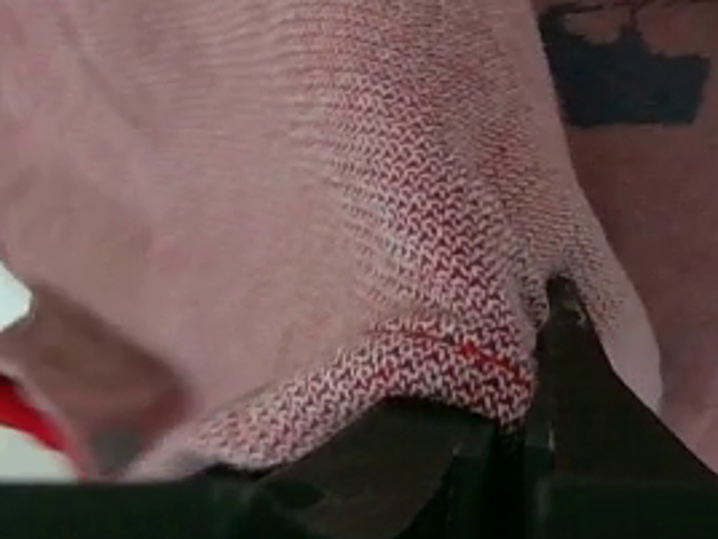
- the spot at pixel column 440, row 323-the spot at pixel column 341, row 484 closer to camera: The spot at pixel column 341, row 484.
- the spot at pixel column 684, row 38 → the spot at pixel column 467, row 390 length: 183 millimeters.
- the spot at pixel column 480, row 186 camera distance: 138 millimeters.
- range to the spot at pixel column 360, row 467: 83 millimeters.
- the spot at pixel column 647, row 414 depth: 92 millimeters.
